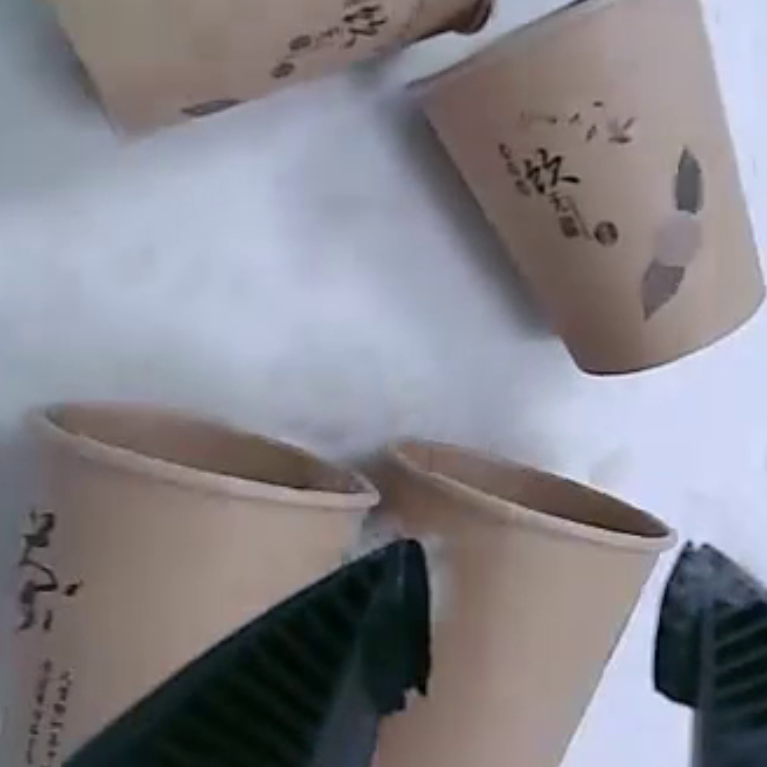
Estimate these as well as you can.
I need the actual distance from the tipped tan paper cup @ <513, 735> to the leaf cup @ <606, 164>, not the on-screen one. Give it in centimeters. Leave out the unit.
12.5

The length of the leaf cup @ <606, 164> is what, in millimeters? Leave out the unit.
82

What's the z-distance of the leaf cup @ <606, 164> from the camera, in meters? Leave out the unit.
0.224

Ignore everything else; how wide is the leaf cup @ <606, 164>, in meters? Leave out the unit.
0.058

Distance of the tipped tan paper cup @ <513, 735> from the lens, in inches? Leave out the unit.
9.1

